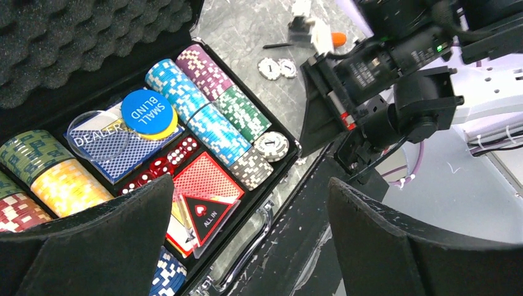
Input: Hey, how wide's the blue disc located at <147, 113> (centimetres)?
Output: Roughly 4.9 centimetres.
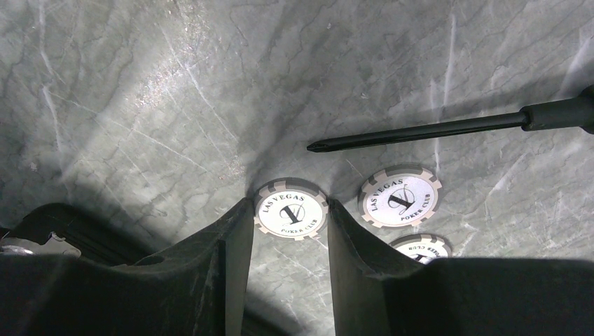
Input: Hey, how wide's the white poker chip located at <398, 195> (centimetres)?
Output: Roughly 3.8 centimetres.
